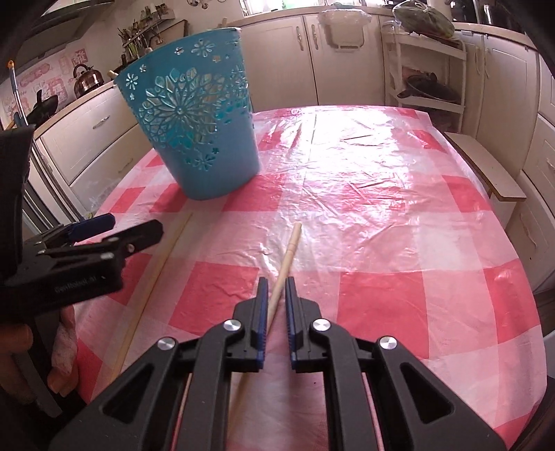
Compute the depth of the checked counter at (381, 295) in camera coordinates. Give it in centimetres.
The checked counter at (381, 295) sits about 11.3 centimetres away.
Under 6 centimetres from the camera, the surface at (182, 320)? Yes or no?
No.
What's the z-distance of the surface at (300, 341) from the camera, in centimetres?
Its depth is about 7.3 centimetres.
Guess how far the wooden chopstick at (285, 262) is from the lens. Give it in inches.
The camera is 5.7 inches from the wooden chopstick at (285, 262).
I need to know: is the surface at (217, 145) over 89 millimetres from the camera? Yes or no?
Yes.
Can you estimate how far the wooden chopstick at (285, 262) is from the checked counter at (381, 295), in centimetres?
Estimated: 6.8 centimetres.
